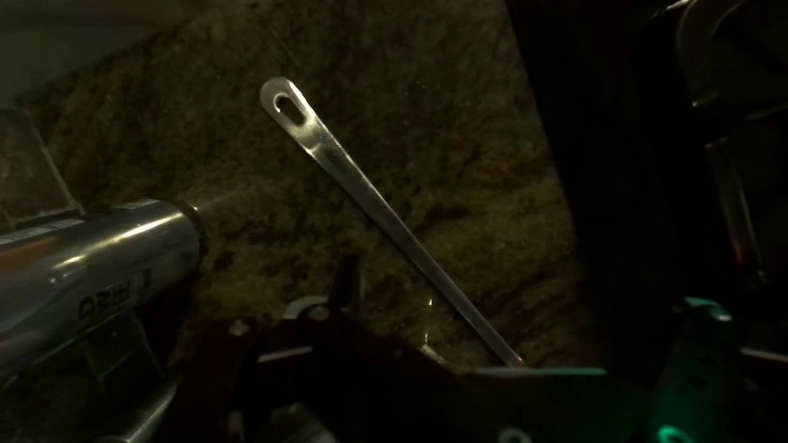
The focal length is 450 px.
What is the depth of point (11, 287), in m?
0.166
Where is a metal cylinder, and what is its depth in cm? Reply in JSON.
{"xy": [83, 269], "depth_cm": 19.6}
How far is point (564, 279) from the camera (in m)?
0.280
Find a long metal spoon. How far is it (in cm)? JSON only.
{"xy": [310, 133], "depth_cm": 27.2}
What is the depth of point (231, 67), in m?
0.268
